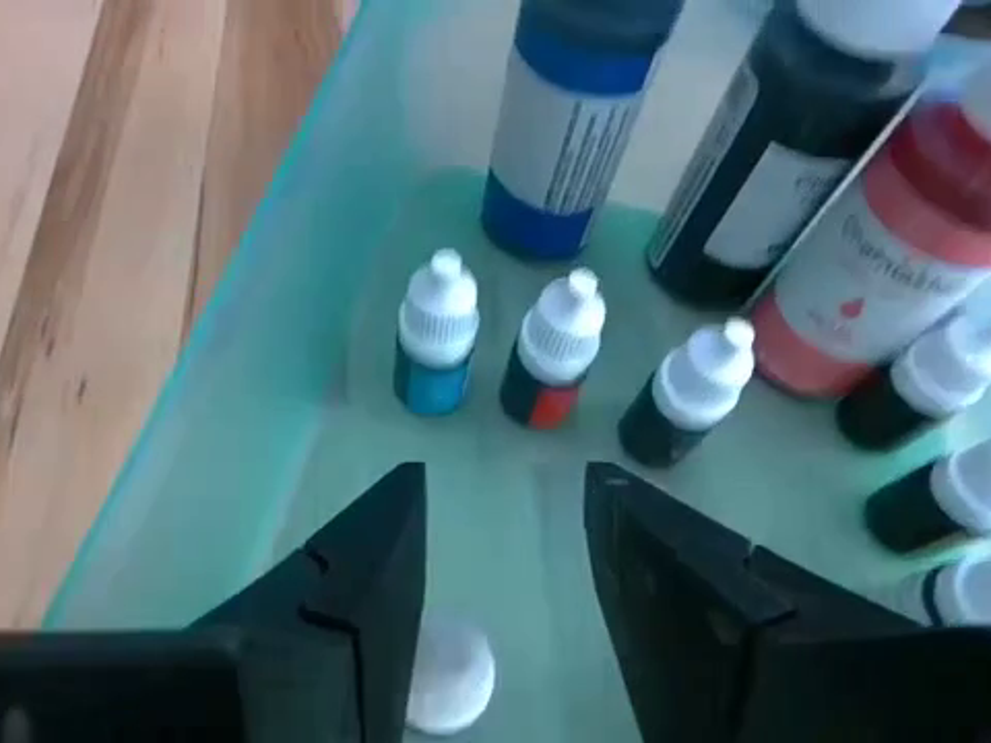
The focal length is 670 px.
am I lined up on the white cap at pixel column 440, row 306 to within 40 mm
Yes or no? yes
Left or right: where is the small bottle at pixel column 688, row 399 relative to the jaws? right
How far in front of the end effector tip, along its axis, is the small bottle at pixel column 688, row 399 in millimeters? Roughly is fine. 38 mm
